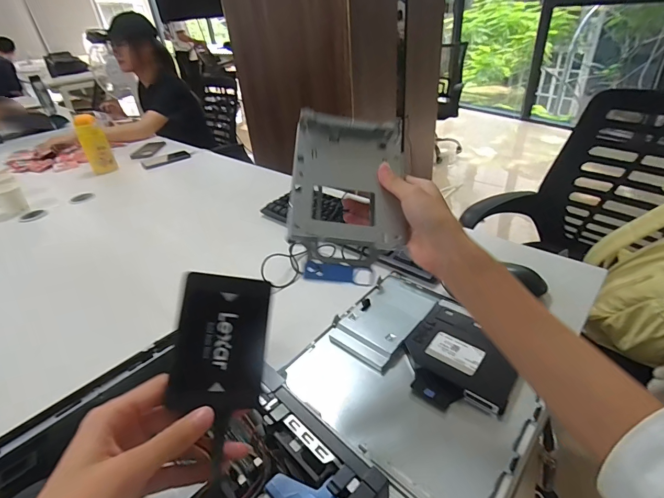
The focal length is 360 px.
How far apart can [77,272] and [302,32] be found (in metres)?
1.605

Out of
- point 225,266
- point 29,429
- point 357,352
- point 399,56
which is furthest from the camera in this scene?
point 399,56

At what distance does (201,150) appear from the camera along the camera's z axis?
130.4 cm

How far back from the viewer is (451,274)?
361 mm

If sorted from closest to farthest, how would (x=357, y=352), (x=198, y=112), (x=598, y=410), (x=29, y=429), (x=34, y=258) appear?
(x=598, y=410) < (x=29, y=429) < (x=357, y=352) < (x=34, y=258) < (x=198, y=112)

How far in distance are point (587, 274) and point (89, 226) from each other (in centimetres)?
107.5

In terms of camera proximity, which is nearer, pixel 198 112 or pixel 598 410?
pixel 598 410

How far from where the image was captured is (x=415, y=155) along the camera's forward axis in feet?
8.019

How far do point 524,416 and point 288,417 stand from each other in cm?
26.2

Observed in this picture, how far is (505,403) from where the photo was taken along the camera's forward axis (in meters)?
0.403

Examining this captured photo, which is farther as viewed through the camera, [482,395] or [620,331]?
[620,331]

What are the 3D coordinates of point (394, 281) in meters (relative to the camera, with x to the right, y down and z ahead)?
(0.106, 0.054, 0.607)

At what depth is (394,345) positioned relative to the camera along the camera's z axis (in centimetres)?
47.9

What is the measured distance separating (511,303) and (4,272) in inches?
36.54

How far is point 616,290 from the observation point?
76.2cm

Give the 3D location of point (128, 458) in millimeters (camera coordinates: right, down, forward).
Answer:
(-122, 126, 217)

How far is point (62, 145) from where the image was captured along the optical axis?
1418mm

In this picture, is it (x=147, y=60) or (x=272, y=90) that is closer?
(x=147, y=60)

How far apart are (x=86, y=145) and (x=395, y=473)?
129.7 cm

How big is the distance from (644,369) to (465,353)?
0.569 meters

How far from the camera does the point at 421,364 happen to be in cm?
45.9

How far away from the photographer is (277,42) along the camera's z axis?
1.944 meters

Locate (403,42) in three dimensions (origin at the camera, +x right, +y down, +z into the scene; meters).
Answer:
(0.397, -1.145, 1.999)
